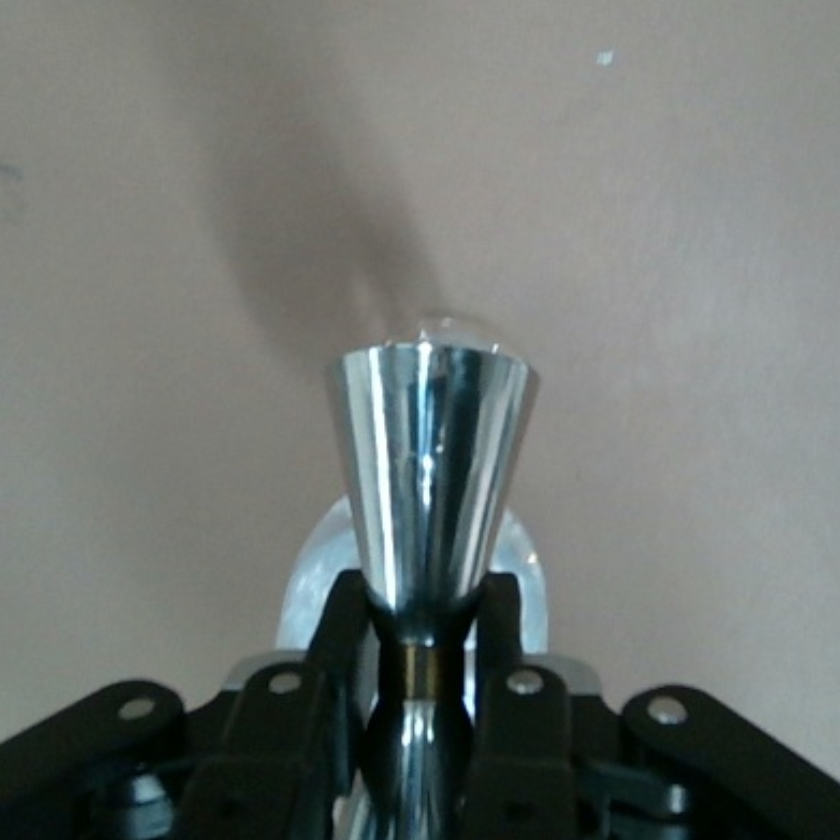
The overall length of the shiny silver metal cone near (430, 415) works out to 4.6 cm.
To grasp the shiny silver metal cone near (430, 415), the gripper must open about 2.8 cm.
